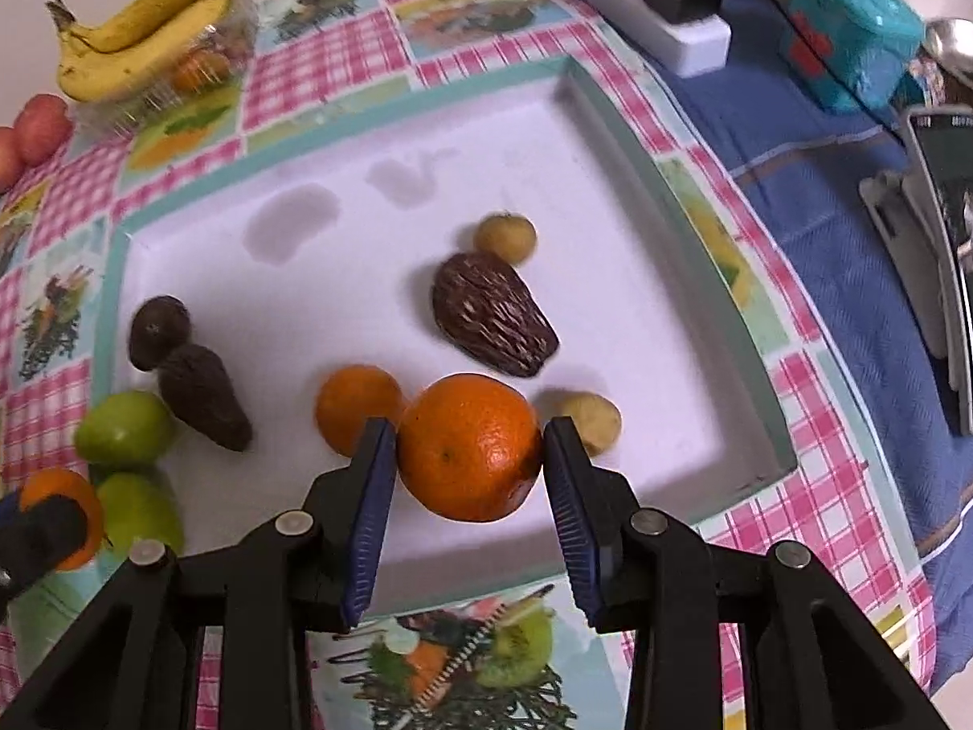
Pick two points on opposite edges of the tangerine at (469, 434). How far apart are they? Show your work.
Physical size ≈ 3.6 cm
Edge pixels: (469, 374), (469, 520)
Apparent size = 520 - 374 = 146 px
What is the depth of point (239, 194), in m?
0.262
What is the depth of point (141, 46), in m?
0.297
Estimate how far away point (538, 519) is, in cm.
16.9
